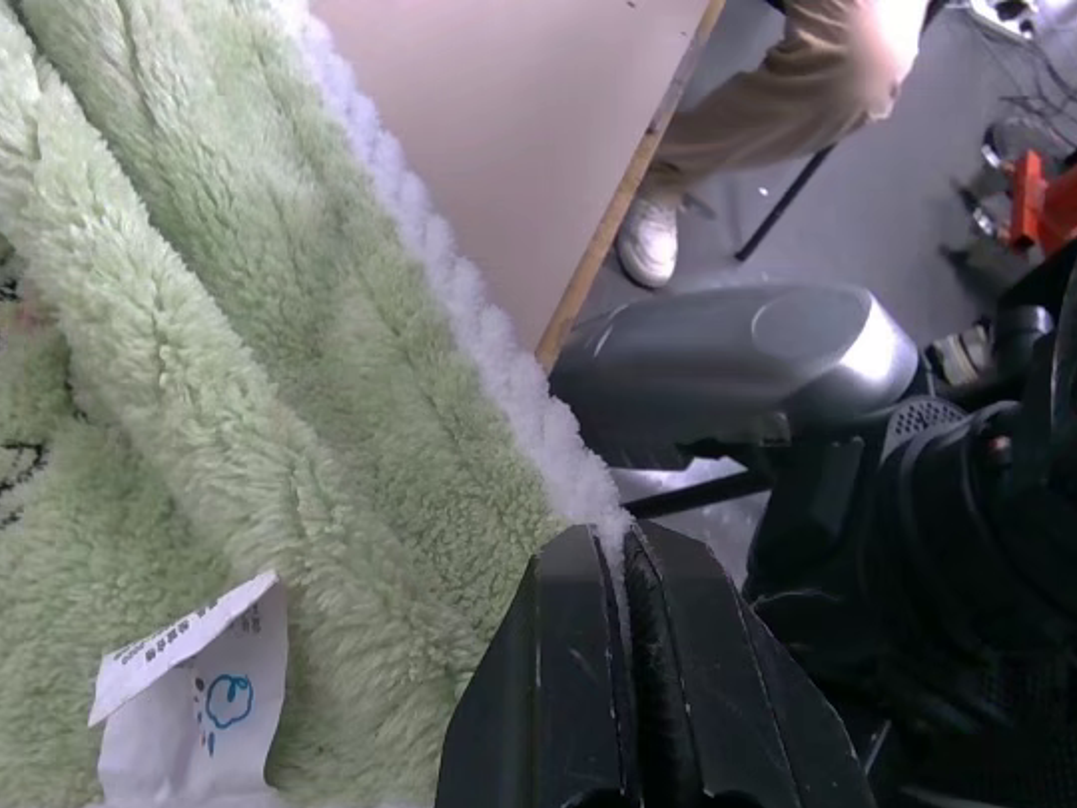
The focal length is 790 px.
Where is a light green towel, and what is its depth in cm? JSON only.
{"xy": [182, 210], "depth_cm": 11.8}
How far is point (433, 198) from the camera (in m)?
0.158
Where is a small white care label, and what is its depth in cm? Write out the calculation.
Position in the image: (190, 697)
Edges: (182, 620), (204, 794)
Size in the image = √((204 − 182)² + (794 − 620)²) = 175 px
True size ≈ 2.1 cm
Depth = focal length × true size / size in the image = 790 × 2.1 / 175 = 9.5 cm
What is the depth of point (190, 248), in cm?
12.1
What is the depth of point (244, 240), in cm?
12.8
